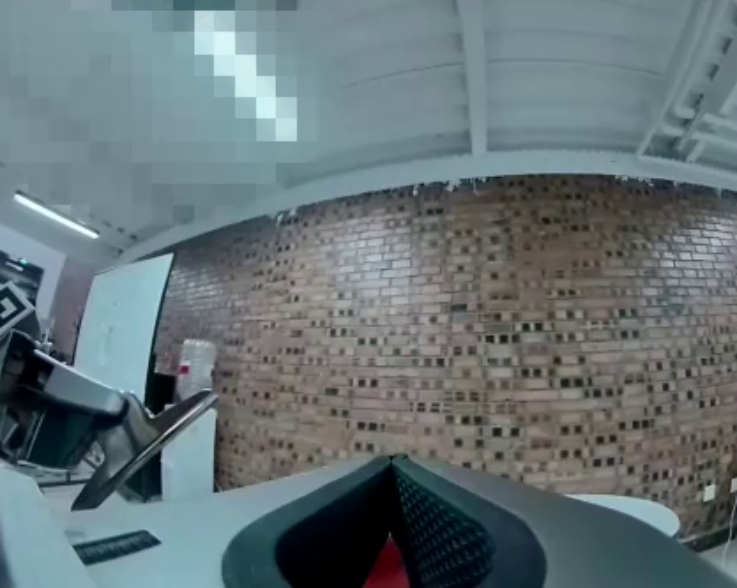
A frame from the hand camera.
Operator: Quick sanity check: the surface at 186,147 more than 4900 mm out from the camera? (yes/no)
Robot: no
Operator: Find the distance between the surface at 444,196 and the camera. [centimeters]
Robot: 201.7
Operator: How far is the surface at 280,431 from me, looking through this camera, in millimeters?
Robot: 1816
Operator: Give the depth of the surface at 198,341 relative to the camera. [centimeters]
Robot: 201.3
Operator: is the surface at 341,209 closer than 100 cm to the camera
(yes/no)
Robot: no
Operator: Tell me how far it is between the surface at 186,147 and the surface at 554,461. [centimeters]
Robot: 405.8
